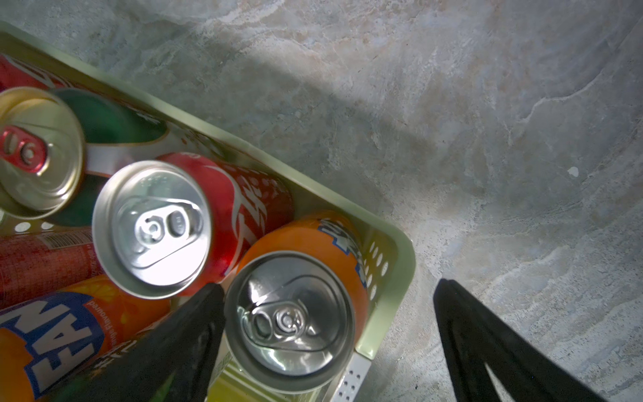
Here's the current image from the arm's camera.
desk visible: Yes.
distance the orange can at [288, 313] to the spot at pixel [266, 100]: 18.6cm.
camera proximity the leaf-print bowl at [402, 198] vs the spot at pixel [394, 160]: No leaf-print bowl in this image.
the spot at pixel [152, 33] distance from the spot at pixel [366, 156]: 24.4cm.
